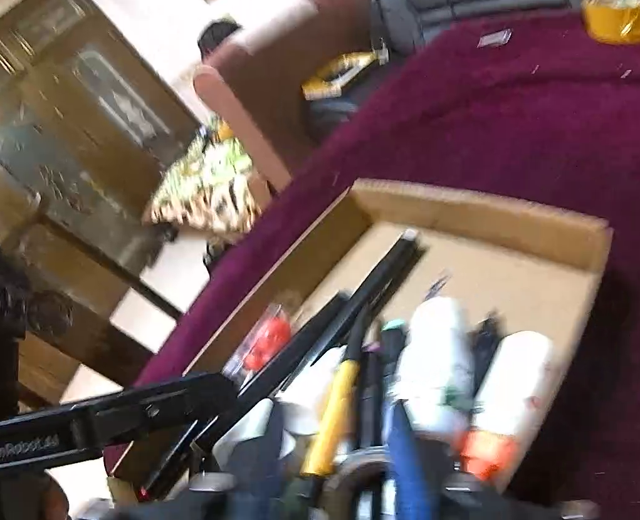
I want the one farther from the camera, point (600, 277) or the shallow cardboard tray near (477, 207).
shallow cardboard tray near (477, 207)
At which pixel can you see a long black marker, and how far away, in inches?
(340, 317), 9.2 inches
Distance of the yellow-barrelled pen from the lens in inches?
6.6
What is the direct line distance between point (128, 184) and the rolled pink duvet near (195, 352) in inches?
not in the image
